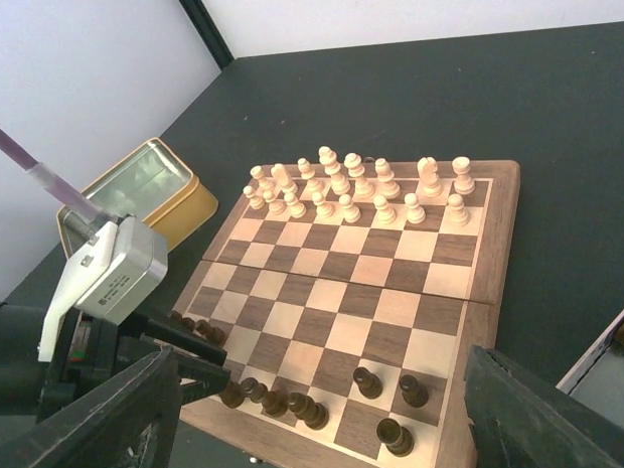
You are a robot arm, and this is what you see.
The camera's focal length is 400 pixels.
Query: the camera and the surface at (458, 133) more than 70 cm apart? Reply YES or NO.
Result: NO.
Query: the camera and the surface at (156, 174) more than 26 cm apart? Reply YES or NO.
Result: YES.
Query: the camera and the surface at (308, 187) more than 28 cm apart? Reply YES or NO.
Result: YES.
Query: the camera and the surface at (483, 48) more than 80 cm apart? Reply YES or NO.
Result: NO.
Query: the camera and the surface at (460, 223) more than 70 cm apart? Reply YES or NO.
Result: NO.
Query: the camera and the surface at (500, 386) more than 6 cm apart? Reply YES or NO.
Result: YES.
